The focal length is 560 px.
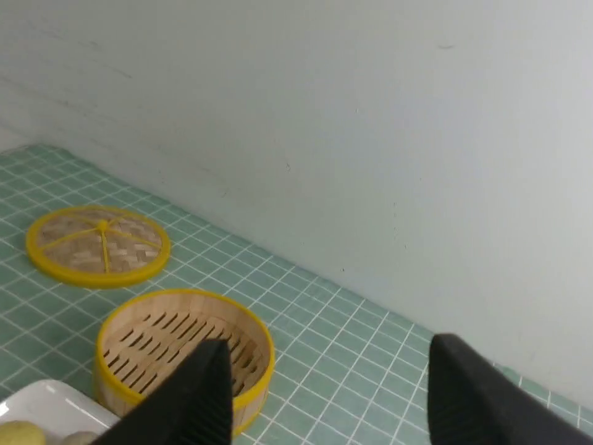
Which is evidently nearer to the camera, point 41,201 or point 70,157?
point 41,201

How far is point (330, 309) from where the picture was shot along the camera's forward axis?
977mm

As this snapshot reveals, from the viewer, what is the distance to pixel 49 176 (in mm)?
1159

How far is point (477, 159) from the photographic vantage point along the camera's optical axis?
0.832 meters

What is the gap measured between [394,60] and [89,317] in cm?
58.5

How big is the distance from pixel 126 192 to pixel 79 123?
18.9cm

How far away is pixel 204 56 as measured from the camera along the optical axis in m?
0.988

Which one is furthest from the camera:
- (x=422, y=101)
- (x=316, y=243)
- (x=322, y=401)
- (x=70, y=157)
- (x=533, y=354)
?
(x=70, y=157)

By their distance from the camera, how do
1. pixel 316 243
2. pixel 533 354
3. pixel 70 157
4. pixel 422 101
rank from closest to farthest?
pixel 422 101, pixel 533 354, pixel 316 243, pixel 70 157

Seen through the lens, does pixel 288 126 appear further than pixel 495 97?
Yes

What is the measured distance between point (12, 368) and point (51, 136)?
700mm

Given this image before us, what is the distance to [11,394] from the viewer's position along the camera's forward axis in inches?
26.73

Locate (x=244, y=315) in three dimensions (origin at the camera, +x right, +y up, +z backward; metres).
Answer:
(-0.074, -0.134, -0.808)

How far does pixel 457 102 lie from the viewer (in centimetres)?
81.4

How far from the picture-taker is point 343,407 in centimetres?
77.7

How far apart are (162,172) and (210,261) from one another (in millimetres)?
250

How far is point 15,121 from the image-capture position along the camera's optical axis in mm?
1313

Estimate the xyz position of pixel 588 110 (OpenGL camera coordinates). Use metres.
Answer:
(0.385, 0.147, -0.738)

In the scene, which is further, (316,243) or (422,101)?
(316,243)

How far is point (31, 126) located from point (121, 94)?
314 mm

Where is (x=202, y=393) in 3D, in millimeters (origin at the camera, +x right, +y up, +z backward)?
(-16, -28, -92)

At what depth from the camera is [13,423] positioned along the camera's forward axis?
1.950 feet

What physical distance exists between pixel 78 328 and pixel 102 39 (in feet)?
1.884
